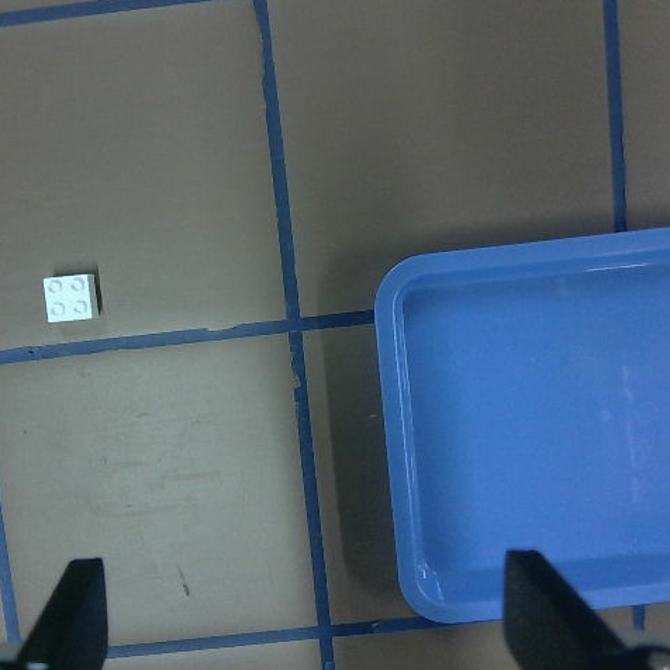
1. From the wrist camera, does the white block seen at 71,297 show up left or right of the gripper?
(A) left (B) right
(A) left
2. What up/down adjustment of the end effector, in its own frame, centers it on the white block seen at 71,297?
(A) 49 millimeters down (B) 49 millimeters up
(B) 49 millimeters up
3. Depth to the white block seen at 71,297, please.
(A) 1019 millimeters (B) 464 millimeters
(B) 464 millimeters
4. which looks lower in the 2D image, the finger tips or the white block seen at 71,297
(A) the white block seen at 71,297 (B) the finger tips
(B) the finger tips
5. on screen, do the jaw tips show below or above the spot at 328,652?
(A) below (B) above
(B) above
